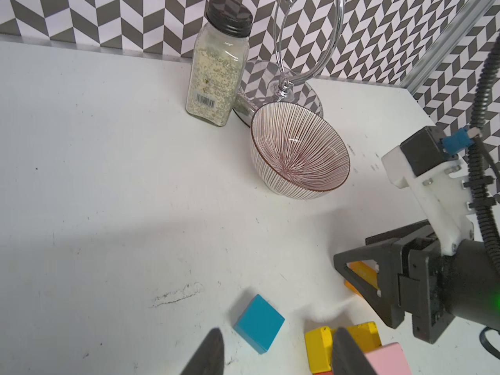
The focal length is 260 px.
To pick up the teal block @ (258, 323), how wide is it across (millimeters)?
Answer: Roughly 30 mm
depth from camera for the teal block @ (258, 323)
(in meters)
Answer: Roughly 0.206 m
